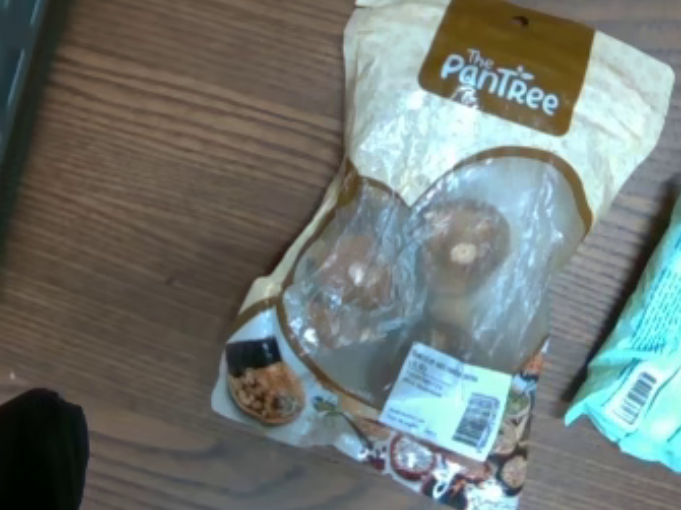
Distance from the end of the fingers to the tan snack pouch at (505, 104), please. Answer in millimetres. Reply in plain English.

The tan snack pouch lies roughly 211 mm from the fingertips.

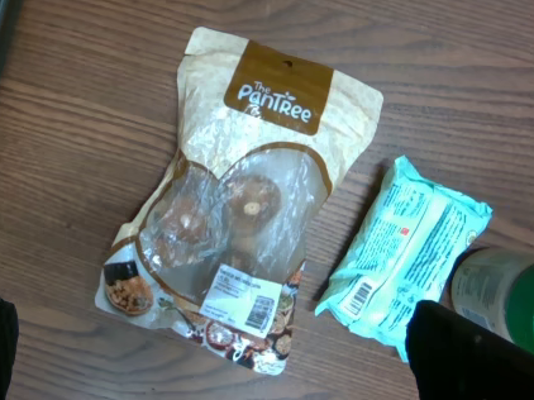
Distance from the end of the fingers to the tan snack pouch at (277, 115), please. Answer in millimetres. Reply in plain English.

The tan snack pouch lies roughly 211 mm from the fingertips.

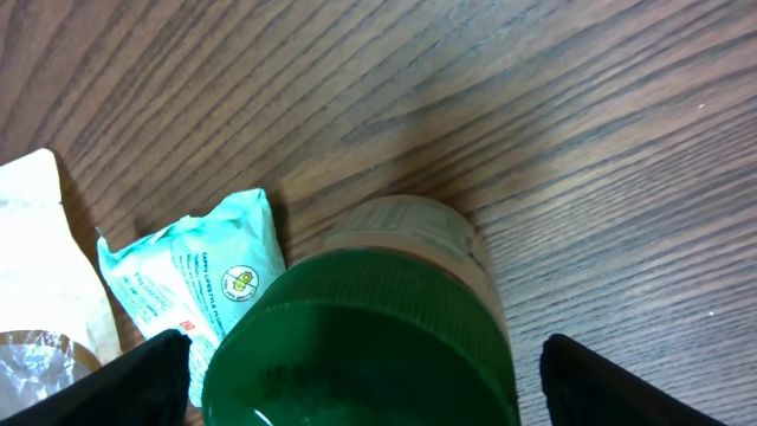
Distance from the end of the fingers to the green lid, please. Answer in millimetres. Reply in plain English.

The green lid lies roughly 29 mm from the fingertips.

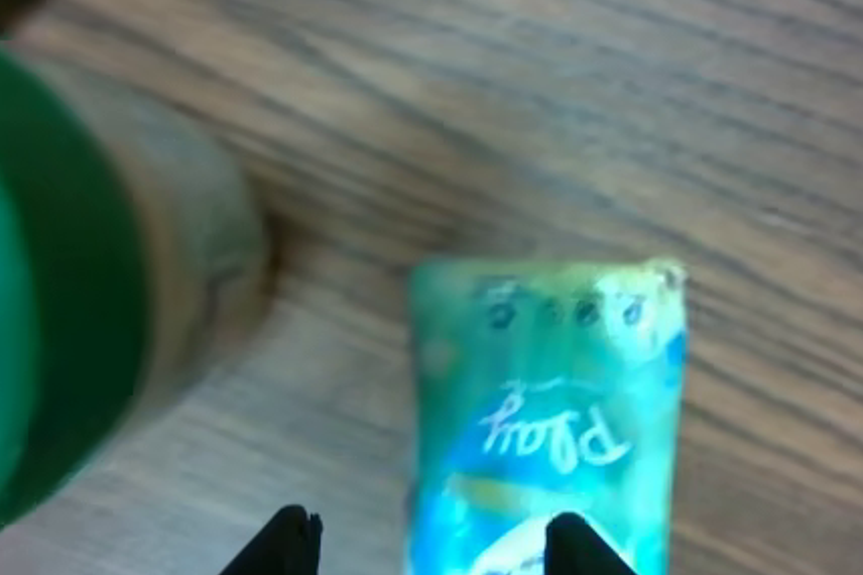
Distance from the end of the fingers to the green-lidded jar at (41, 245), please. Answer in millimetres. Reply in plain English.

The green-lidded jar at (41, 245) lies roughly 65 mm from the fingertips.

